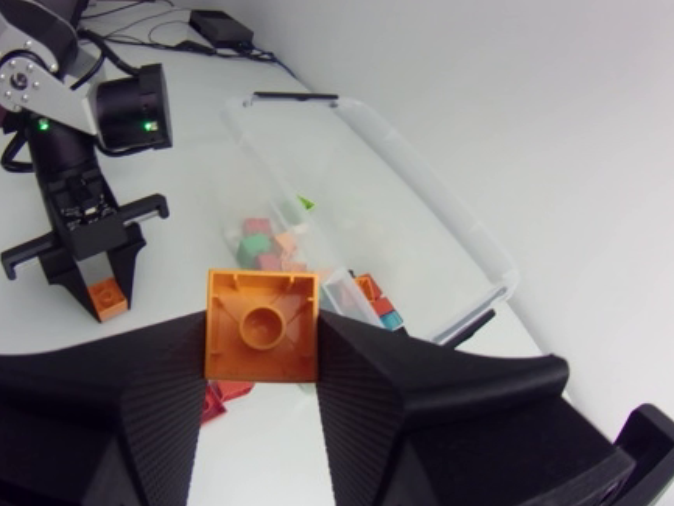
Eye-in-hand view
depth of the orange duplo brick at pixel column 260, row 324
Give it in cm. No need to be exact.
Answer: I'd say 10 centimeters.
depth of the spot at pixel column 224, row 503
Give it in cm. No need to be exact.
Answer: I'd say 24 centimeters.
depth of the spot at pixel column 248, row 285
Give it in cm. No need to be exact.
Answer: I'd say 10 centimeters.
depth of the spot at pixel column 338, row 122
Give it in cm. No need to be exact.
Answer: I'd say 41 centimeters.
depth of the spot at pixel column 268, row 61
Give it in cm. No need to be exact.
Answer: I'd say 85 centimeters.
depth of the spot at pixel column 265, row 385
Give it in cm. No need to be exact.
Answer: I'd say 33 centimeters.
Is the spot at pixel column 372, row 203 further away from the camera than the spot at pixel column 304, row 363?
Answer: Yes.
The spot at pixel column 372, row 203 to the orange duplo brick at pixel column 260, row 324, how far? Give it in cm. No need to be exact.
Answer: approx 34 centimeters
